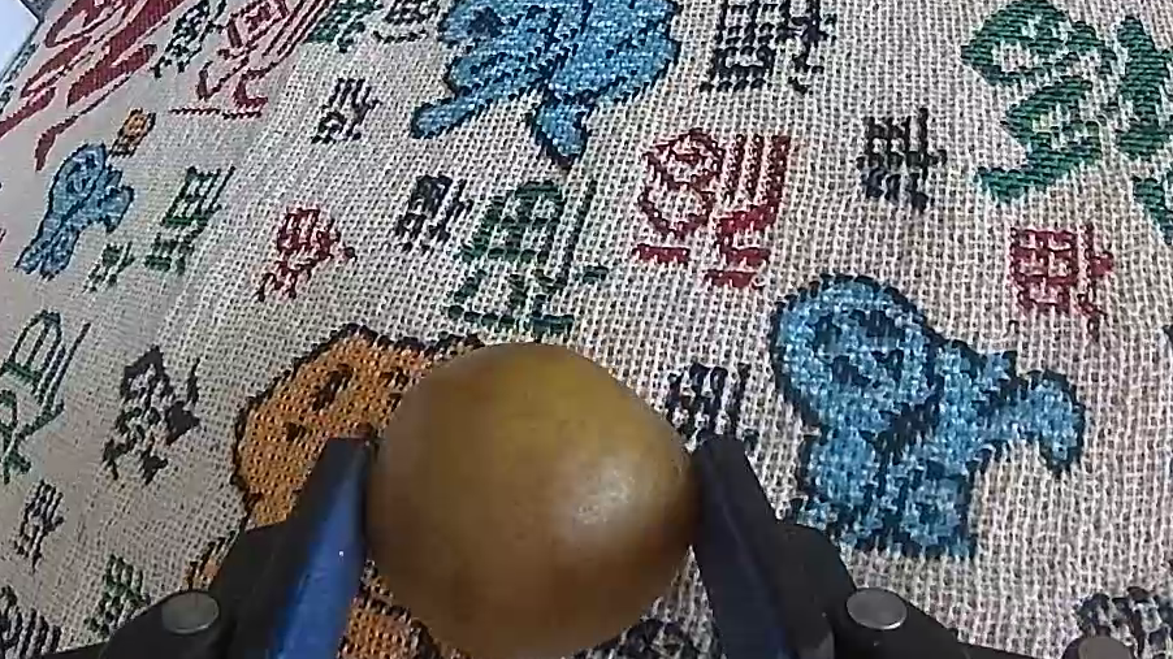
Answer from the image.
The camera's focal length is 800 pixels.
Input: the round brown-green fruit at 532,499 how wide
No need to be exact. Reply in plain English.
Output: Around 4 centimetres across.
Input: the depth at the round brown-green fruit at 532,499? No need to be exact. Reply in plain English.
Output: 9 centimetres or so.
